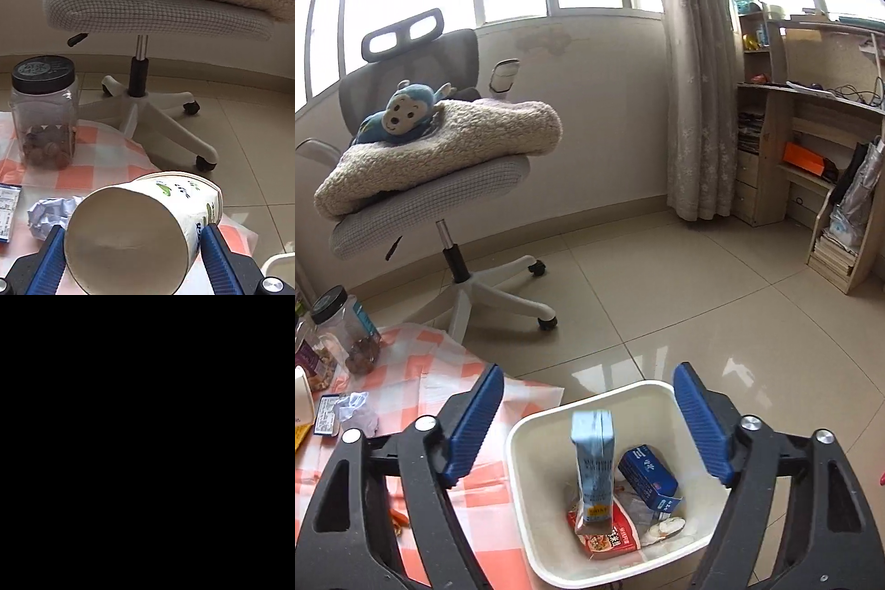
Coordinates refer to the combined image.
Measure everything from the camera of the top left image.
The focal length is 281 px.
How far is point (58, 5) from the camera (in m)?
0.387
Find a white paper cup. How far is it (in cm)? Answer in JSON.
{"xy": [141, 238], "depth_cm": 10.9}
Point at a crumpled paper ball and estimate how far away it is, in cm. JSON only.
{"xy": [50, 214], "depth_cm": 33.4}
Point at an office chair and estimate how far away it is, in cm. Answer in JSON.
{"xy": [155, 12], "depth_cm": 39.7}
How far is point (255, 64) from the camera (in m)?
1.270
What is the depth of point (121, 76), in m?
1.259
